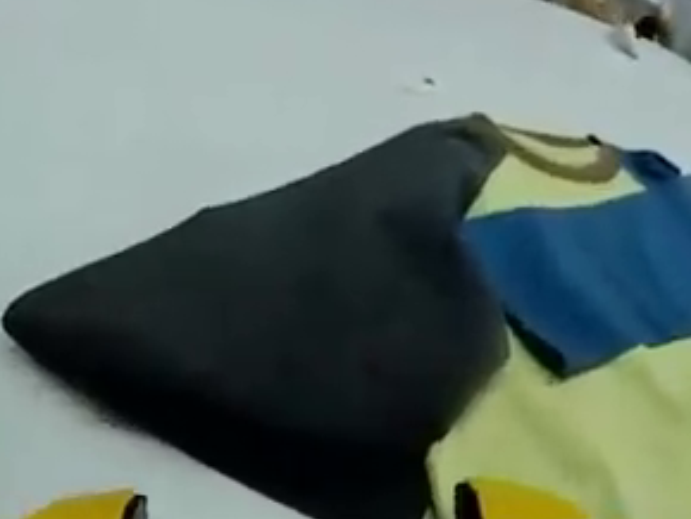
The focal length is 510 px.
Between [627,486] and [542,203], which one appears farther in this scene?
[542,203]

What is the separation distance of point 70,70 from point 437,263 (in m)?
0.28

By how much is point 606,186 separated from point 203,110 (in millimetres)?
278

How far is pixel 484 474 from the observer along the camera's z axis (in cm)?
15.4

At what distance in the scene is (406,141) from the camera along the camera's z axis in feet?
0.97

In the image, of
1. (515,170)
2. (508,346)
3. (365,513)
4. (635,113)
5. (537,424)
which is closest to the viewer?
(365,513)

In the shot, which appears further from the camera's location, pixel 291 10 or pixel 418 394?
pixel 291 10

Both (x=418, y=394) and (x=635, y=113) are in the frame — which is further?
(x=635, y=113)

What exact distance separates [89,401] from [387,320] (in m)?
0.10

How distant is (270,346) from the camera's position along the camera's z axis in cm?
15.5

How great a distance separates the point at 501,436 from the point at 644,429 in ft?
0.25

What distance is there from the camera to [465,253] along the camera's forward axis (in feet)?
0.73

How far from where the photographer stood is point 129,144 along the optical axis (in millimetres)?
249

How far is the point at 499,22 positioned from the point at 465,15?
5.6 cm

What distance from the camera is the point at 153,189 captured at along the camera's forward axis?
0.744 ft

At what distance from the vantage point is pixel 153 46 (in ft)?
1.15

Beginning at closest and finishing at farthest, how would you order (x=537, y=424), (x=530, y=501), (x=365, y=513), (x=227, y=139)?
(x=530, y=501) < (x=365, y=513) < (x=537, y=424) < (x=227, y=139)

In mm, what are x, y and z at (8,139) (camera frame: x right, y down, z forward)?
(-188, -69, 233)

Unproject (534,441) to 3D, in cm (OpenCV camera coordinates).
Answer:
(7.0, 6.5, 16.7)

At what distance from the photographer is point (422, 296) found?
0.19m

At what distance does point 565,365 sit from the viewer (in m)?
0.19

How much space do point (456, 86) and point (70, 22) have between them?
345mm

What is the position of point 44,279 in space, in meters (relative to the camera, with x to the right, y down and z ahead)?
(-0.119, 0.008, 0.175)
